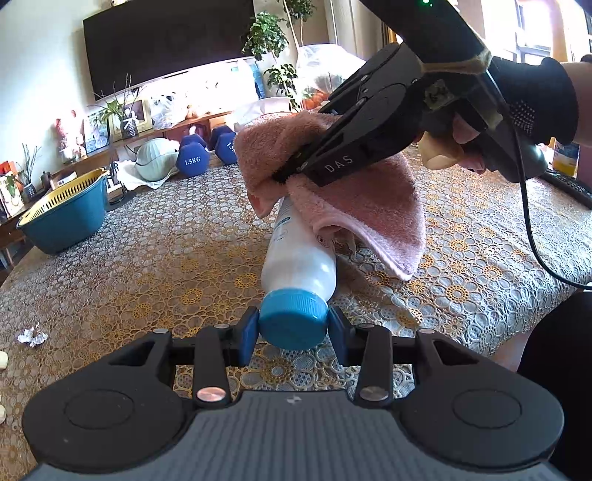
Q1. how wide would u say the white bottle is
A) 3.6 in B) 1.7 in C) 0.8 in D) 0.4 in
A1. B)

Q2. Distance of the white bottle at (299,279) relative to the teal basket at (73,211)?
A) 14.1 in B) 30.5 in
A2. A)

Q3. Which has the larger distance to the camera, the white bottle or the teal basket?
A) the teal basket B) the white bottle
A3. A)

Q4. How far away from the viewer does the fluffy pink terry cloth sit?
A) 7.6 in B) 16.3 in
A4. A)

